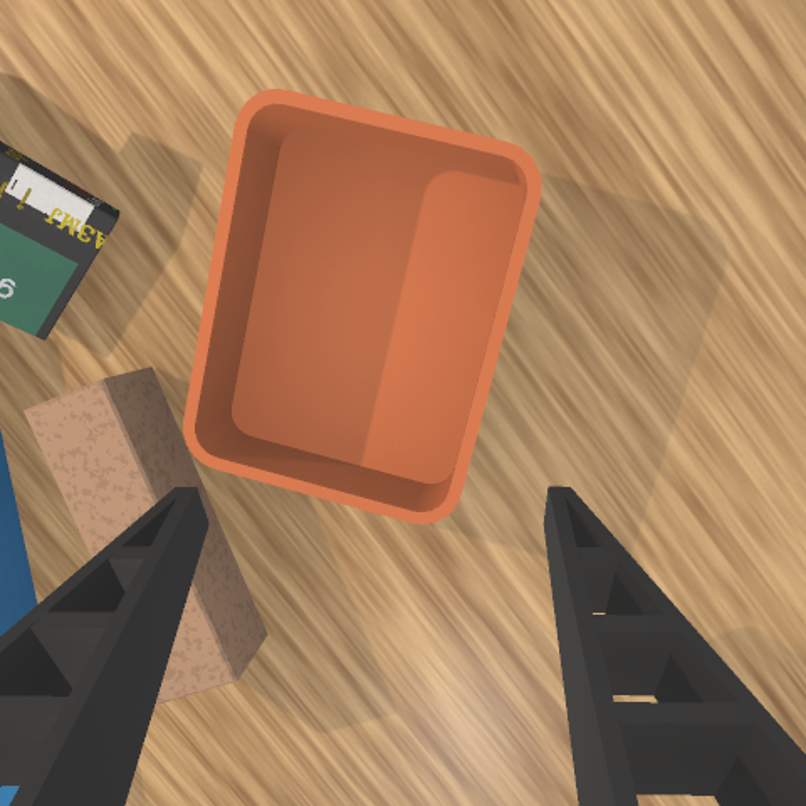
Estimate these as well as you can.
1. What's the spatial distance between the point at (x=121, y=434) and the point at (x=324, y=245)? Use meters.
0.078 m
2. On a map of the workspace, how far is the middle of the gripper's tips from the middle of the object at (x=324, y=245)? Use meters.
0.039 m
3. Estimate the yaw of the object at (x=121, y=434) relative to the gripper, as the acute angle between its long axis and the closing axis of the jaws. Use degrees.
70°
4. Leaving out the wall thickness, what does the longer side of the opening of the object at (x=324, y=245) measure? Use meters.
0.094 m
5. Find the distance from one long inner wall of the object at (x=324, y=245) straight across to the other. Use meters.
0.072 m
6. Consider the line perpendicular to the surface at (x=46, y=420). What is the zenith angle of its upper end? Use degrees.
0°
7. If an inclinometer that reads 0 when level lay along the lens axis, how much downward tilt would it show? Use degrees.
76°
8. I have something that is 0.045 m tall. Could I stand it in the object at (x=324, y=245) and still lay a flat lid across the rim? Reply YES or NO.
NO
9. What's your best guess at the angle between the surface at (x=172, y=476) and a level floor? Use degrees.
90°
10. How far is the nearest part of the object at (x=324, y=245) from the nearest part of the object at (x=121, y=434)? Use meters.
0.016 m
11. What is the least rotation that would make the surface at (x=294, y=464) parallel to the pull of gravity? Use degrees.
0°
